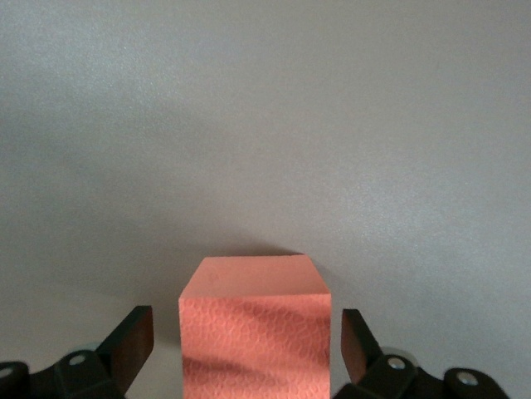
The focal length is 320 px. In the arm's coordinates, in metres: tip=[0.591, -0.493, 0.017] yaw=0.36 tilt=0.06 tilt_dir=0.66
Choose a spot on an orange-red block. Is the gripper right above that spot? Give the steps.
Orange-red block: pixel (255, 328)
Spot straight below the gripper: (247, 324)
Error right in the picture ~ 0.004 m
Error up in the picture ~ 0.016 m
Picture right, in the arm's axes = (cos(yaw), sin(yaw)) = (cos(0.36), sin(0.36)) = (0.936, 0.352)
Picture up, in the arm's axes = (-sin(yaw), cos(yaw)) = (-0.352, 0.936)
Move = error right * picture right + error up * picture up = 0.004 * (0.936, 0.352) + 0.016 * (-0.352, 0.936) = (-0.002, 0.016) m
Target = tip + move = (0.591, -0.493) + (-0.002, 0.016) = (0.589, -0.477) m
Distance to move = sqrt((-0.002)**2 + 0.016**2) = 0.016 m
Lined up (within 0.02 m)? 0.016 < 0.02, so yes
